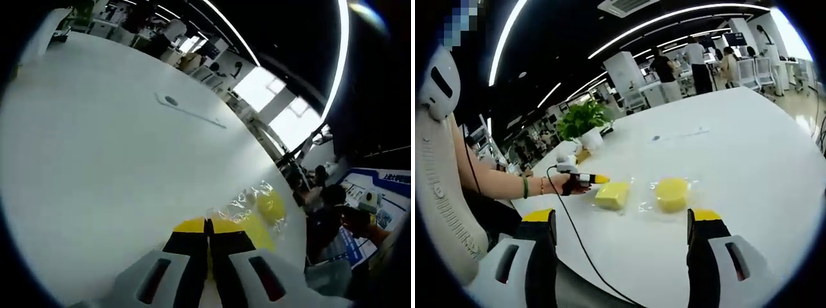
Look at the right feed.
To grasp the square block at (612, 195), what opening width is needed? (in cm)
9.6cm or so.
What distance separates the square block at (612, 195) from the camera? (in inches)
14.3in from the camera.
